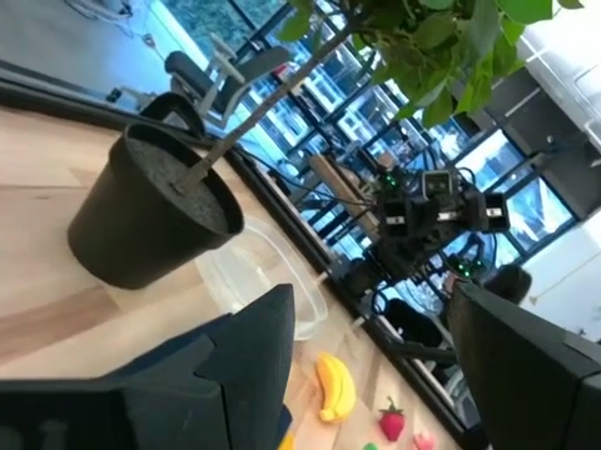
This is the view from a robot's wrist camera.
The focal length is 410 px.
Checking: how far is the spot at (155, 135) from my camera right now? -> 36.9 centimeters
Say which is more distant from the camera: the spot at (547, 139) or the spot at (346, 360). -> The spot at (547, 139)
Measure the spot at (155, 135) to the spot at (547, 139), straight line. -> 477.0 centimeters
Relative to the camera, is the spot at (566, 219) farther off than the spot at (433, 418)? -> Yes
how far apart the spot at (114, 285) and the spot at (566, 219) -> 474.9 centimeters
